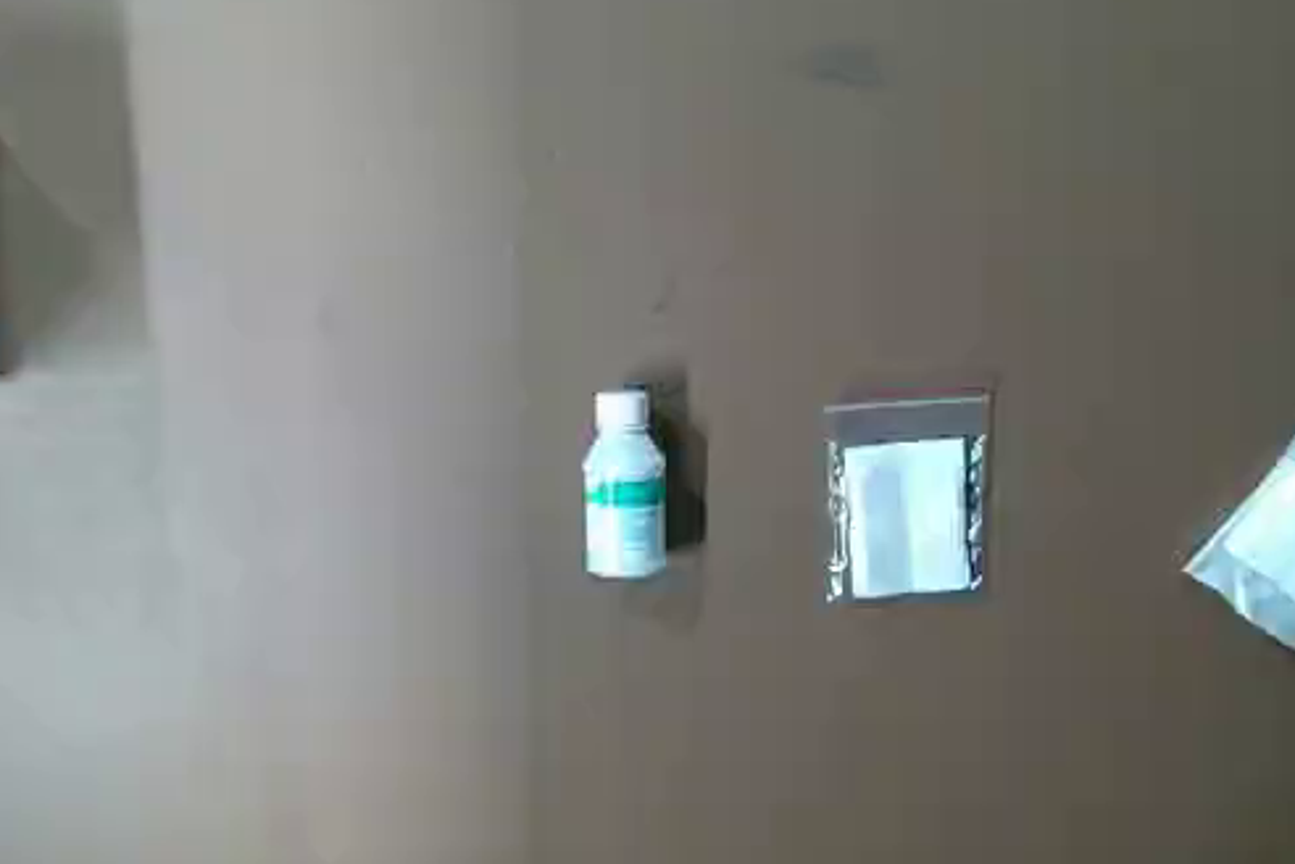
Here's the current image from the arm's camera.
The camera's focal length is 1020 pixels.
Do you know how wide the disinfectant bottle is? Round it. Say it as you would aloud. four centimetres
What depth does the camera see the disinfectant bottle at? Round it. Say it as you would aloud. fifty-five centimetres
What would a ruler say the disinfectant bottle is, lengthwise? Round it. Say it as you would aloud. ten centimetres
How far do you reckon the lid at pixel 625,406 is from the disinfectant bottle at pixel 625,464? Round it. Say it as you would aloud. three centimetres
